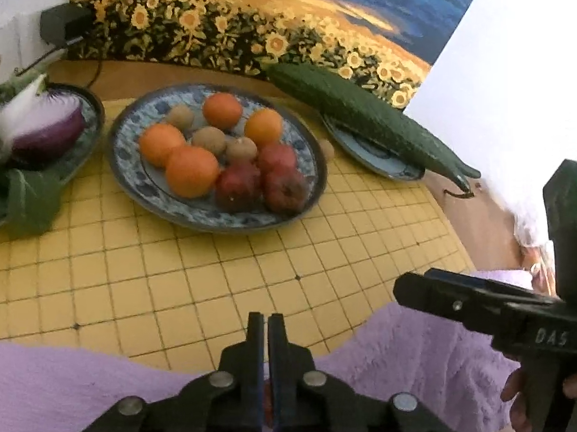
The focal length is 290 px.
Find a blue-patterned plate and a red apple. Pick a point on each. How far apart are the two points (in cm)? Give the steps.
Blue-patterned plate: pixel (143, 181), depth ≈ 18.7 cm
Red apple: pixel (285, 185), depth ≈ 18.3 cm
Difference across the image ≈ 9.8 cm
Depth difference = 18.7 - 18.3 = 0.4 cm
Total distance = sqrt(difference across the image^2 + depth difference^2) = sqrt(9.8^2 + 0.4^2) = 9.8 cm
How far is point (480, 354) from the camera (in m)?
0.190
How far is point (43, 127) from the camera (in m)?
0.131
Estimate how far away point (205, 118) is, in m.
0.228
